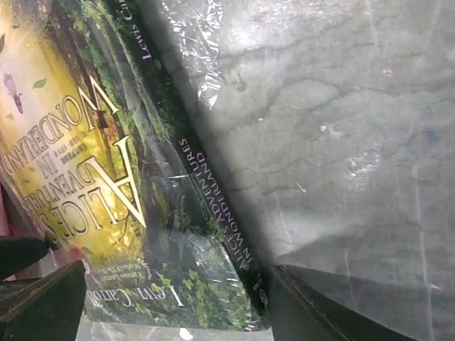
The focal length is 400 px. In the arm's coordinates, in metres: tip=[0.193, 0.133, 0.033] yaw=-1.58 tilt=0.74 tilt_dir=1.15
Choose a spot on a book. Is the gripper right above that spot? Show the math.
Book: at (58, 81)
Spot straight below the gripper: (193, 256)
Gap right in the picture ~ -0.067 m
Gap up in the picture ~ 0.056 m
Picture right, in the arm's axes = (cos(yaw), sin(yaw)) = (cos(-1.58), sin(-1.58)) = (-0.009, -1.000)
Picture up, in the arm's axes = (-sin(yaw), cos(yaw)) = (1.000, -0.009)
Move = gap right * picture right + gap up * picture up = -0.067 * (-0.009, -1.000) + 0.056 * (1.000, -0.009) = (0.057, 0.066) m
Target = tip + move = (0.193, 0.133) + (0.057, 0.066) = (0.250, 0.199) m
Distance to move = sqrt(0.057**2 + 0.066**2) = 0.087 m
Lined up (within 0.02 m)? 0.087 >= 0.02, so no
